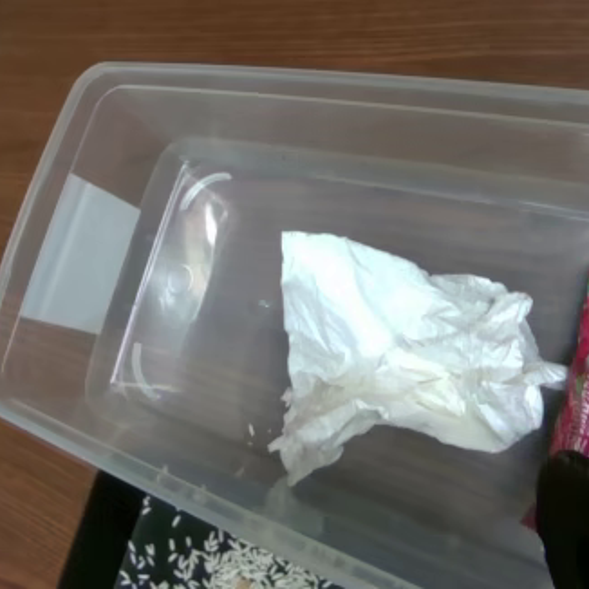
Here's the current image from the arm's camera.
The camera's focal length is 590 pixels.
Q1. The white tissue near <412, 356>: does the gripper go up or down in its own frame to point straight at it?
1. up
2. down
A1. 2

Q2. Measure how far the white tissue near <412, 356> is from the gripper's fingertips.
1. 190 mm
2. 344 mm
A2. 1

